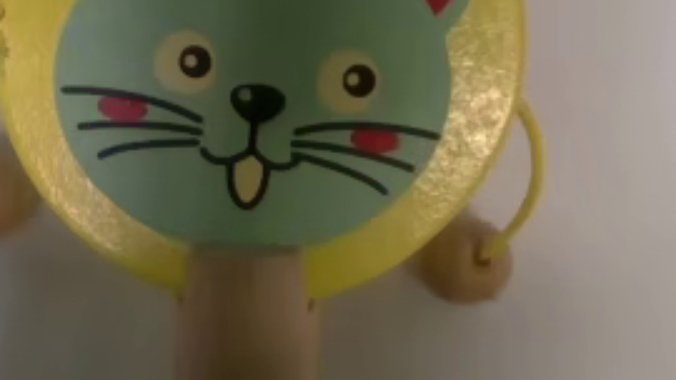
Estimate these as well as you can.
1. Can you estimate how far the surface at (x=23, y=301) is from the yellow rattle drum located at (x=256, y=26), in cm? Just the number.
5.2
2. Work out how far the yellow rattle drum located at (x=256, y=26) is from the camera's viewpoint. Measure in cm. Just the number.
8.5
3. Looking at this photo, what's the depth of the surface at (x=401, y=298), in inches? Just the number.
4.6
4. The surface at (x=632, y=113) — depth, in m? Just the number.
0.129
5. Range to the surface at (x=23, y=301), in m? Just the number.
0.107
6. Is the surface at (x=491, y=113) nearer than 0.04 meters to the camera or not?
no
